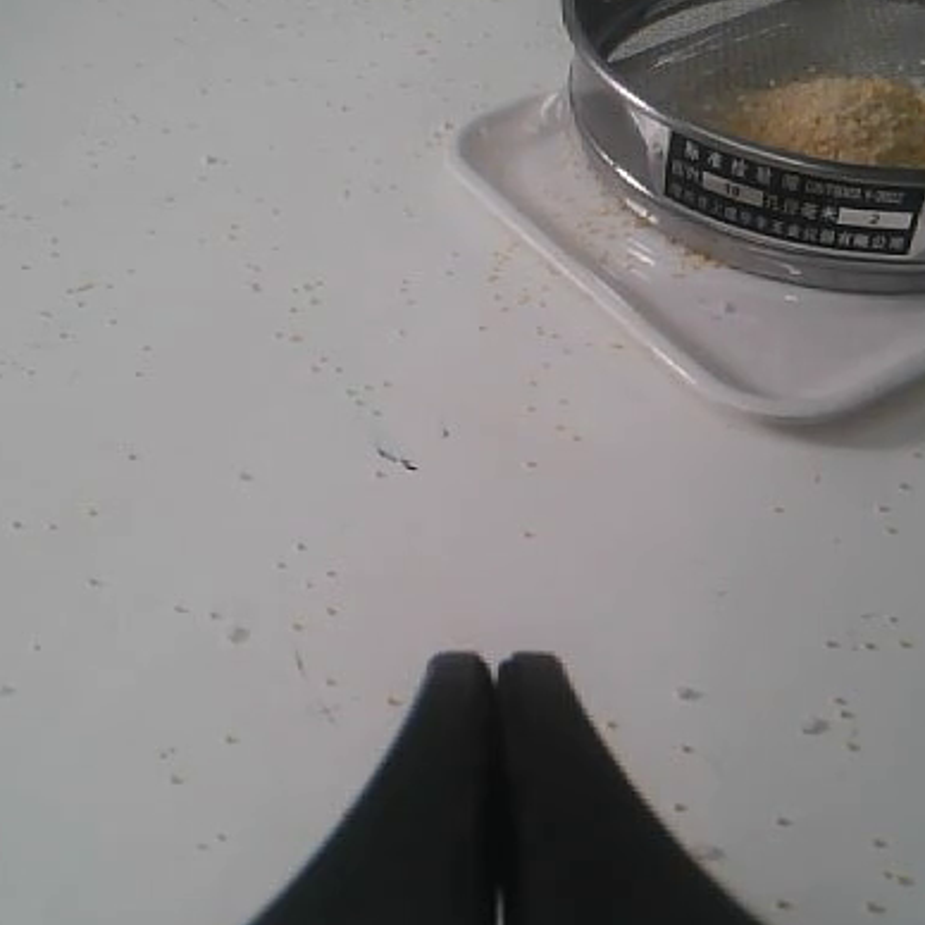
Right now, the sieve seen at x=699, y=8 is 15.9 in from the gripper tips.
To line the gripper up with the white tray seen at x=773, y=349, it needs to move 3.4 in right.
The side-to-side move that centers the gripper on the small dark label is 3.7 in right.
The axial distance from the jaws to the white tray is 9.1 in.
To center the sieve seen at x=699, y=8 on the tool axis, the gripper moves 3.4 in right and 2.5 in up.
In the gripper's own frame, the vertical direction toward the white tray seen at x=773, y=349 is down.
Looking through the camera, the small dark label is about 13.3 in away.
